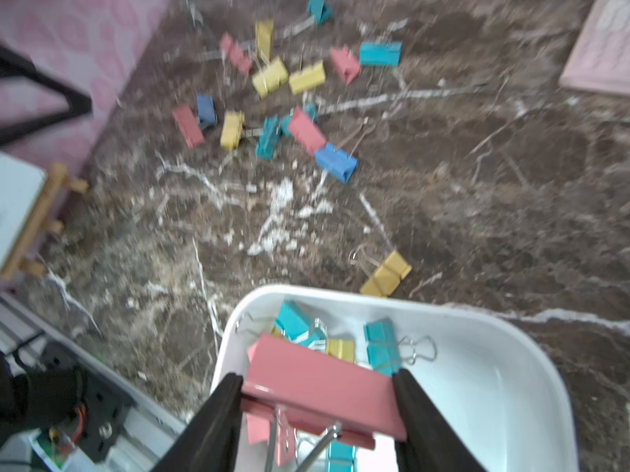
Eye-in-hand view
line length the yellow clip seen at (387, 273) to the storage box seen at (489, 391): 11.7 cm
extra depth of the storage box seen at (489, 391) over the pink binder clip seen at (305, 368): 12.7 cm
the pink binder clip seen at (305, 368) distance from pixel (502, 61): 37.6 cm
the yellow clip seen at (387, 273) depth value: 25.6 cm
depth at pixel (508, 110): 28.1 cm
